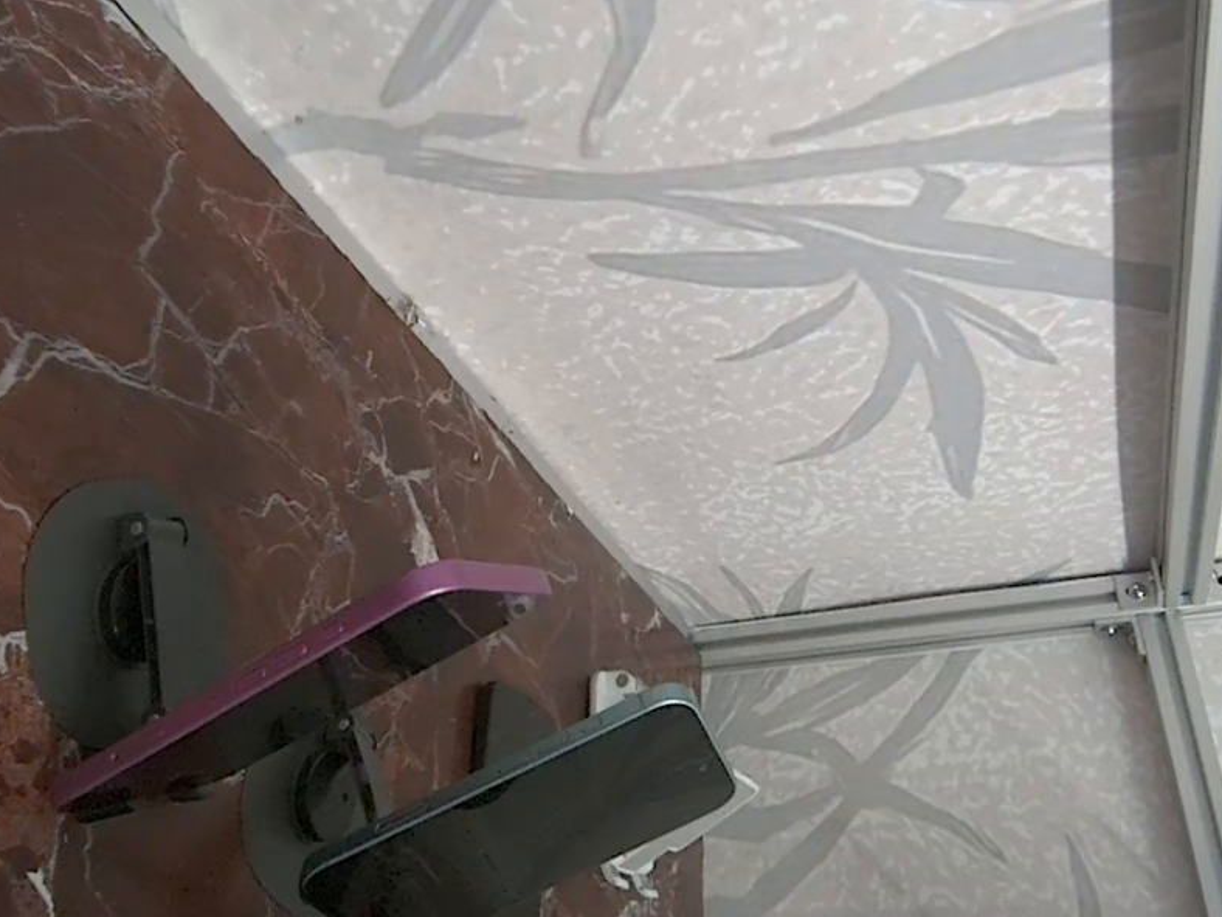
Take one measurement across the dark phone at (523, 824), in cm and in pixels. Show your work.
Actual span ≈ 14.6 cm
Edge pixels: (330, 916), (709, 737)
Apparent span = sqrt((709 - 330)^2 + (916 - 737)^2) = 419 px
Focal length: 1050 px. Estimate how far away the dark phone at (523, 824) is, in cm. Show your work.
Distance from the camera = focal length * actual span / apparent span = 1050 * 14.6 / 419 = 36.6 cm
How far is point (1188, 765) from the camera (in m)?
0.750
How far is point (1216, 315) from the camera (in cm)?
51.8
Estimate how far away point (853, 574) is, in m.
0.866
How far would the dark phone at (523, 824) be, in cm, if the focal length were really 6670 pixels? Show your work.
Distance from the camera = focal length * actual span / apparent span = 6670 * 14.6 / 419 = 232.4 cm
